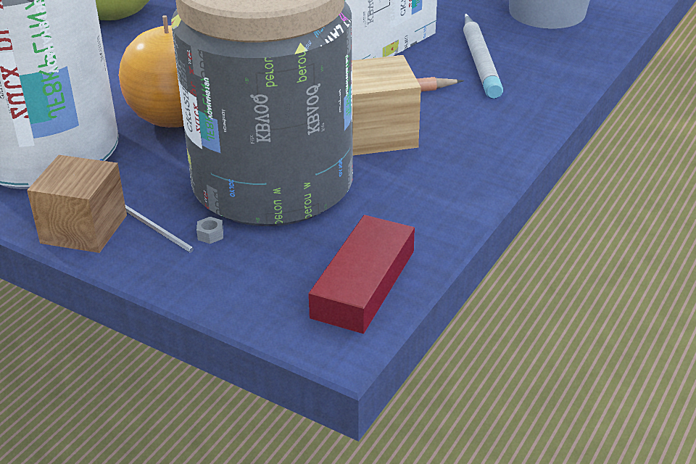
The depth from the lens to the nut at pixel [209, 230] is 51 centimeters.
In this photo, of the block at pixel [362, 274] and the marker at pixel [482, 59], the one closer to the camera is the block.
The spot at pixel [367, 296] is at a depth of 45 centimeters.
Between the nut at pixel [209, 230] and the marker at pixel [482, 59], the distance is 24 centimeters.
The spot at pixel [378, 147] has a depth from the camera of 58 centimeters.
